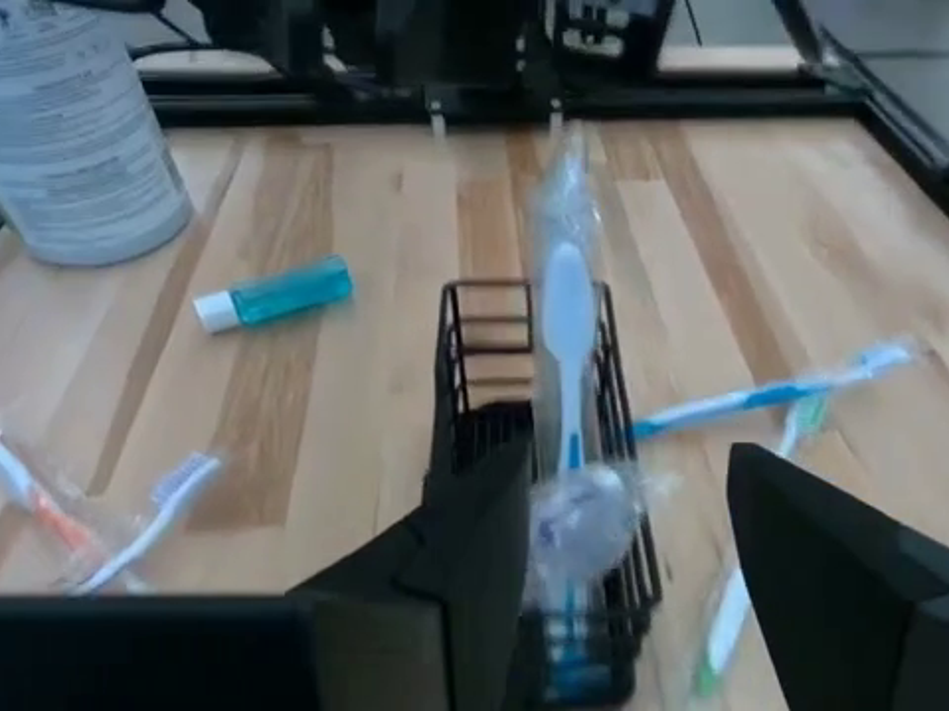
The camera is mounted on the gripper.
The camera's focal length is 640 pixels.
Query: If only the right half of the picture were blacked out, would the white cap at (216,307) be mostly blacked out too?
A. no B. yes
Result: A
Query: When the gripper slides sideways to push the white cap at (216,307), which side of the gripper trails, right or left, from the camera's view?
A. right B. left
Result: A
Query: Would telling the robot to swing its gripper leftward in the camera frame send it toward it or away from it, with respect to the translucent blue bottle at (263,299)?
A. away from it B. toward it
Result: B
